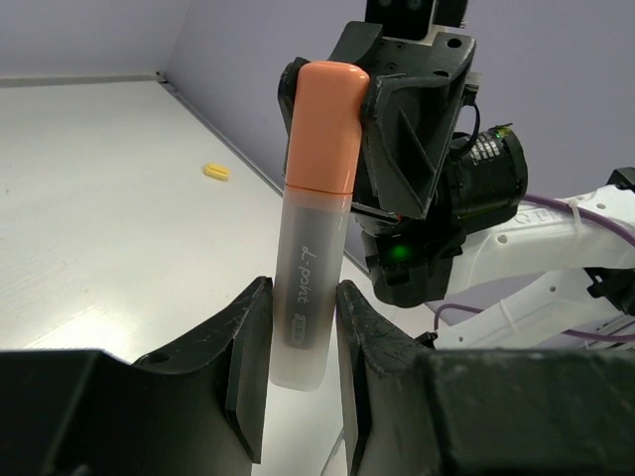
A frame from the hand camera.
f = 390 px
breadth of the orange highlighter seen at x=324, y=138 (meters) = 0.023
